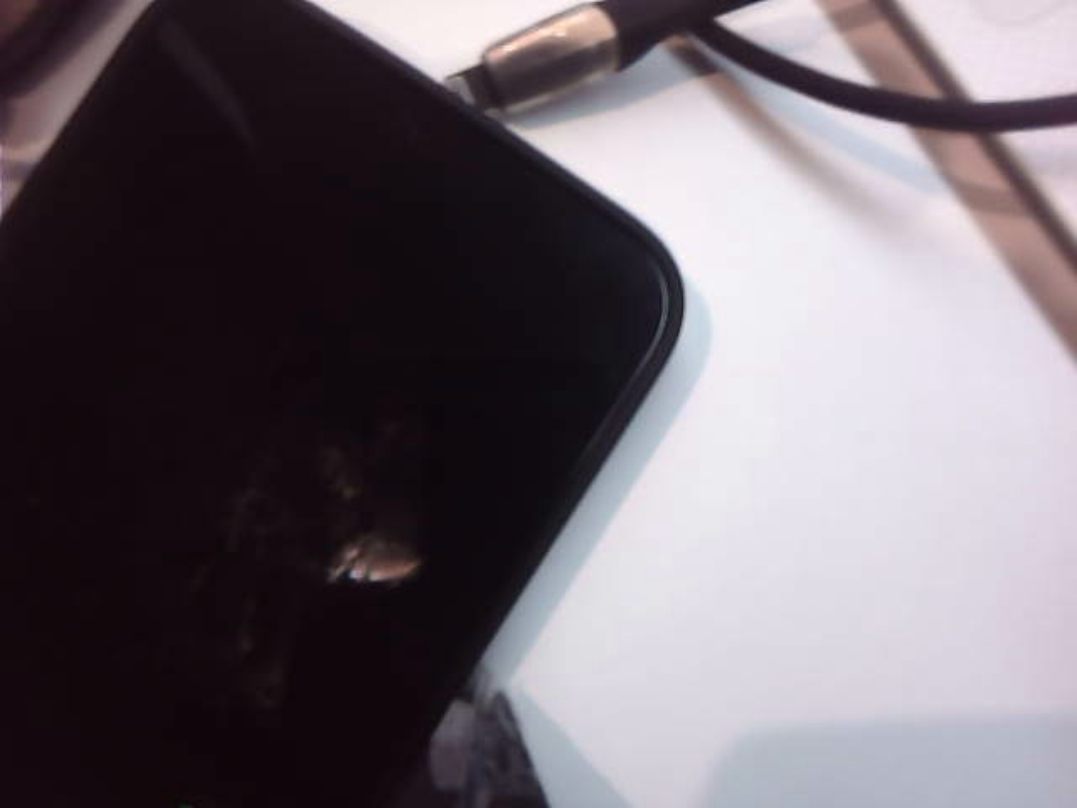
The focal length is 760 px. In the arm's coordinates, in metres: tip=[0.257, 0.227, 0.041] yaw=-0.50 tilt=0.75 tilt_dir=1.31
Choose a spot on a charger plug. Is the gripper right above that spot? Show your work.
Charger plug: pixel (549, 58)
Spot straight below the gripper: (502, 683)
Offset right in the picture ≈ 0.008 m
Offset up in the picture ≈ 0.088 m
Picture right, in the arm's axes = (cos(yaw), sin(yaw)) = (cos(-0.50), sin(-0.50)) = (0.878, -0.479)
Picture up, in the arm's axes = (-sin(yaw), cos(yaw)) = (0.479, 0.878)
Move = offset right × picture right + offset up × picture up = 0.008 × (0.878, -0.479) + 0.088 × (0.479, 0.878) = (0.049, 0.073) m
Goal = tip + move = (0.257, 0.227) + (0.049, 0.073) = (0.306, 0.300) m
Distance to move = √(0.049² + 0.073²) = 0.088 m
Lined up (within 0.02 m)? 0.088 ≥ 0.02, so no
